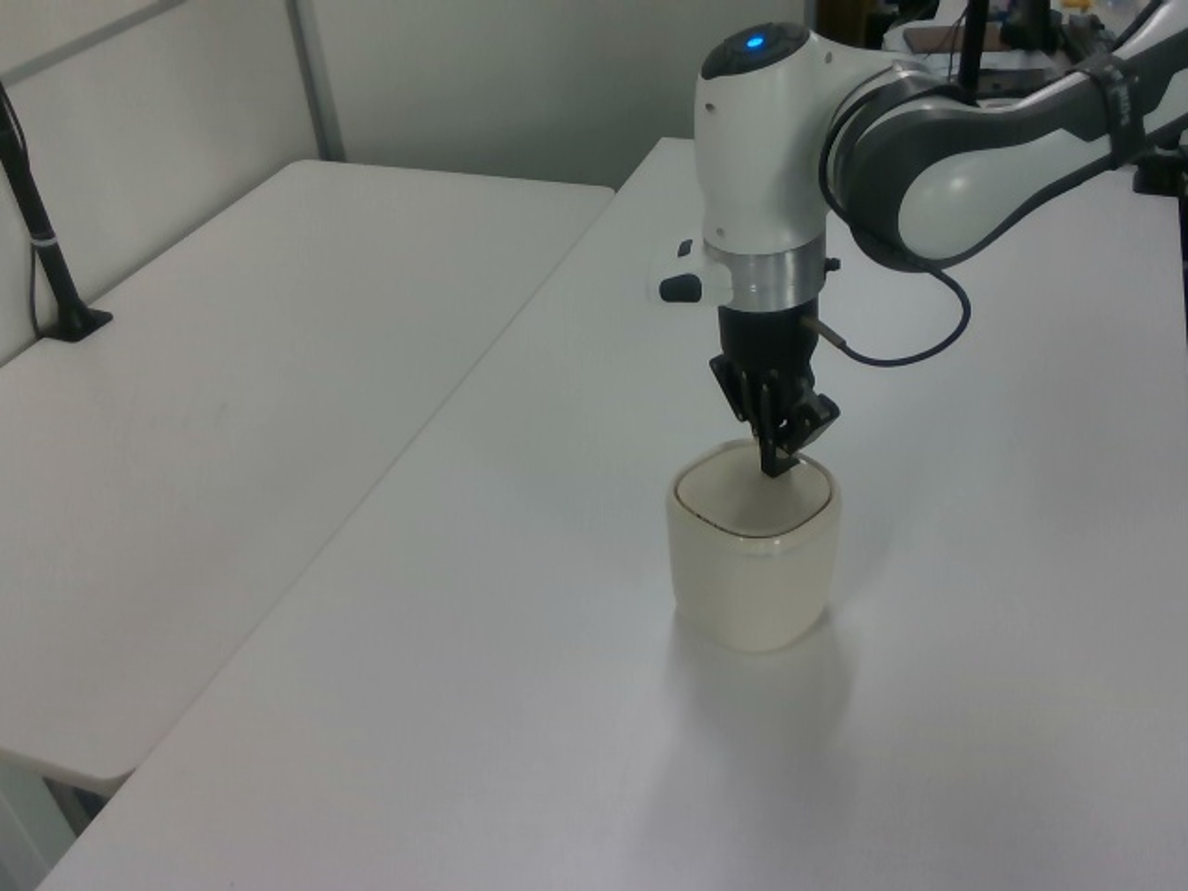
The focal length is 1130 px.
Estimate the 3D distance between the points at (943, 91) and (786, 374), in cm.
23.2
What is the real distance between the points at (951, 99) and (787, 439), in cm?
28.9
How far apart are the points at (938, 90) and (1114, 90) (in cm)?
10.2
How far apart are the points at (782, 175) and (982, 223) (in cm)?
13.2
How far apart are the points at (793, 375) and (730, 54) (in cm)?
24.1
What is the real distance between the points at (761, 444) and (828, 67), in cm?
31.7
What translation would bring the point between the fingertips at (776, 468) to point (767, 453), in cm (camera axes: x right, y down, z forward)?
-1.0, -1.3, -1.2
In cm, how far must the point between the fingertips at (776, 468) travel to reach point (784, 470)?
2.0
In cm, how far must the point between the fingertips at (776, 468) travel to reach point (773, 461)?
2.5
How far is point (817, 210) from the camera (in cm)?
77.8
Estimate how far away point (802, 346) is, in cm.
83.3
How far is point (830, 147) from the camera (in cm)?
74.2
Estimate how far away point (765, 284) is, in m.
0.787
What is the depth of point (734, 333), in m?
0.836
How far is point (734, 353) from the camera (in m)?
0.848
